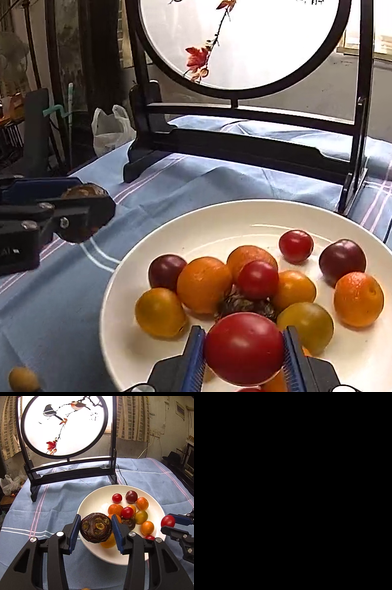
proximity winner the small yellow-orange fruit located at column 24, row 381 vs the black stand located at column 242, row 17:
the small yellow-orange fruit
the red tomato located at column 244, row 355 camera depth:
9.5 centimetres
closer to camera (point column 82, row 20 vs point column 179, row 138):
point column 179, row 138
point column 345, row 127 distance from viewpoint:
32.2 centimetres
spatial distance the small yellow-orange fruit located at column 24, row 381 to the black stand located at column 242, row 17:
44.3 centimetres
closest to lens, point column 289, row 70 or point column 93, row 342:
point column 93, row 342
